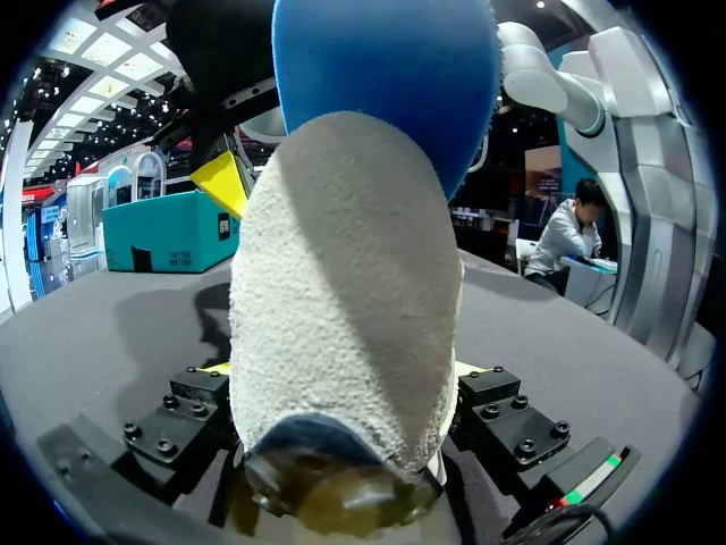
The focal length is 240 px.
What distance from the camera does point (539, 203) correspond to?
10.509ft

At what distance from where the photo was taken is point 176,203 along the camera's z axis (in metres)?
0.31

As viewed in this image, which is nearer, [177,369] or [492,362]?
[177,369]

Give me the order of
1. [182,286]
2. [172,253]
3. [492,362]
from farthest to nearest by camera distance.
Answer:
[172,253]
[182,286]
[492,362]

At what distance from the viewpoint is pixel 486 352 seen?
0.571ft

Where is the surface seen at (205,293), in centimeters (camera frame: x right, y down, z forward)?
(-19.8, 2.9, 27.5)

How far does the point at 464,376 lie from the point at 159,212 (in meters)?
0.47

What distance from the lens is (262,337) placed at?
0.05 metres

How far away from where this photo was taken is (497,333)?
0.20 metres

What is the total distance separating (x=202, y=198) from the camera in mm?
335

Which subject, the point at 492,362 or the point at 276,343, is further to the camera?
the point at 492,362

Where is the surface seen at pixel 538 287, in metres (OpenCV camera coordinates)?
(0.331, 0.029, 0.342)

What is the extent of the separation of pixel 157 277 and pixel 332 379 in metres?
0.44

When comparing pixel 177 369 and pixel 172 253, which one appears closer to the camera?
pixel 177 369

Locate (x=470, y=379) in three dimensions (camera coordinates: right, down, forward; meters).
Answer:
(0.040, 0.038, 0.071)

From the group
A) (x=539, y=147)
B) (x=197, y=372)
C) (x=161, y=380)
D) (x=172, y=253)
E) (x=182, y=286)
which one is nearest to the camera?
(x=197, y=372)

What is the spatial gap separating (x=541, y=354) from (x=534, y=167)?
478.6 cm

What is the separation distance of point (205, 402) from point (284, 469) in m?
0.04

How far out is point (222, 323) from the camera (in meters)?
0.21

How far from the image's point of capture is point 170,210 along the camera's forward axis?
31.2 centimetres

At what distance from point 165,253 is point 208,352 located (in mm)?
299

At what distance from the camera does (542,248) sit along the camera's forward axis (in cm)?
115.3

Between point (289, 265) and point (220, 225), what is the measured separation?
453 millimetres
